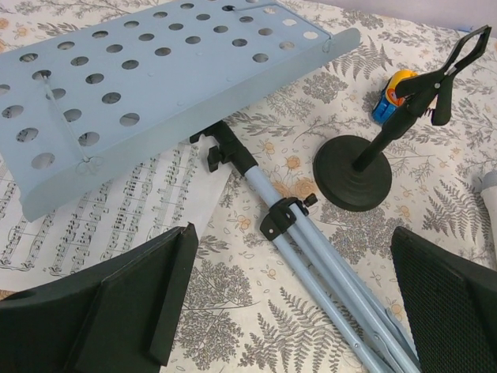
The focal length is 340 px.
Would the NumPy slice img[:, :img.shape[1] // 2] include the part of the light-blue perforated music rack @ (92,98)?
yes
If I draw an arrow from the gripper to the sheet music @ (18,254), does it point right or left?
left
From the camera's own point of view, is the mic holder @ (351,163) toward its left or right?
right
